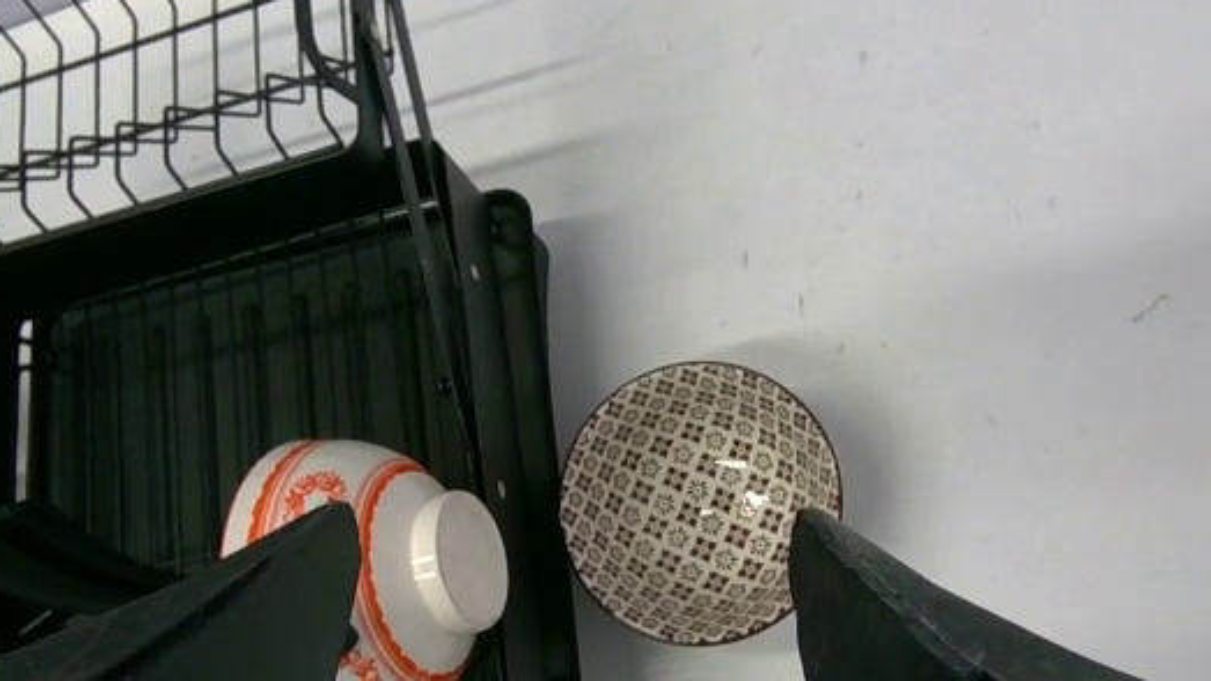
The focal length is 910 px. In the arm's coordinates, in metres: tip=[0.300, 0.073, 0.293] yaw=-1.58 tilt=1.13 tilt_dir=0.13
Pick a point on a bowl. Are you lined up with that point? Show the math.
Bowl: at (698, 466)
Going straight down, the gripper lands at: (760, 592)
Gap right in the picture ≈ -0.030 m
Gap up in the picture ≈ 0.059 m
Picture right, in the arm's axes = (cos(yaw), sin(yaw)) = (cos(-1.58), sin(-1.58)) = (-0.009, -1.000)
Picture up, in the arm's axes = (-sin(yaw), cos(yaw)) = (1.000, -0.009)
Move = gap right × picture right + gap up × picture up = -0.030 × (-0.009, -1.000) + 0.059 × (1.000, -0.009) = (0.059, 0.029) m
New position = tip + move = (0.300, 0.073) + (0.059, 0.029) = (0.359, 0.102) m
Length of the move = √(0.059² + 0.029²) = 0.066 m
Lined up (within 0.02 m)? 0.066 ≥ 0.02, so no
